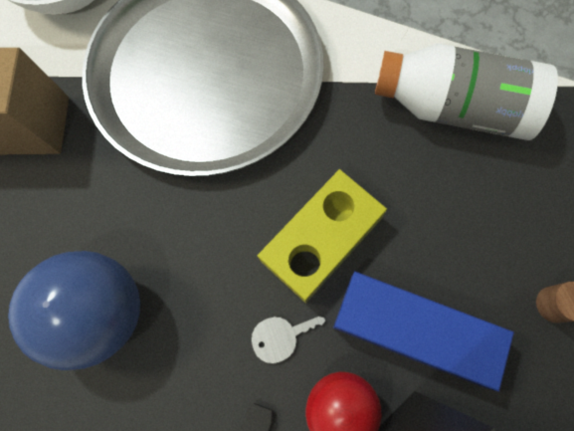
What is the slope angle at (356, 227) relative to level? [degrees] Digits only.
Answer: 0
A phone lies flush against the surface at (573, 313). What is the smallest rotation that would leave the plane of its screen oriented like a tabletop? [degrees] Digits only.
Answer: 1
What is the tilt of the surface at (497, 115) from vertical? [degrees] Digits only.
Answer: 27
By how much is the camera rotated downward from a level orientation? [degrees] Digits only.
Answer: 74
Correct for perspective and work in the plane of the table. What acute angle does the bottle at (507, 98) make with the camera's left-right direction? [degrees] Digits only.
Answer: 13
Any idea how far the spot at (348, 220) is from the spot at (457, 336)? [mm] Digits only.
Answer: 94
